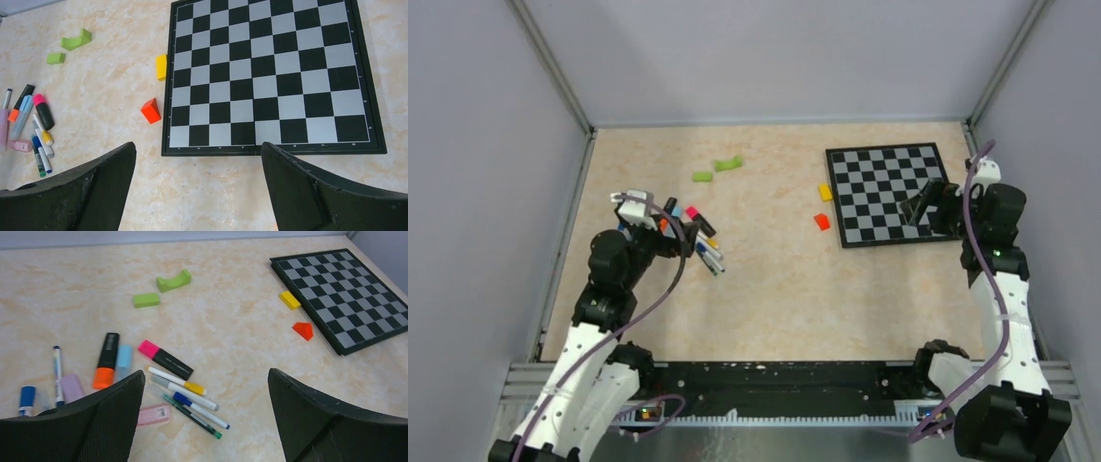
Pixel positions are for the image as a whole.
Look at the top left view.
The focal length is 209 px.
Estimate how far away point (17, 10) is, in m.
0.69
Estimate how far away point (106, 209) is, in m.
0.10
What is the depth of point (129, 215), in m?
0.37
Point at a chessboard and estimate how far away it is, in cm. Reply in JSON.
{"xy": [269, 72], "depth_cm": 32.7}
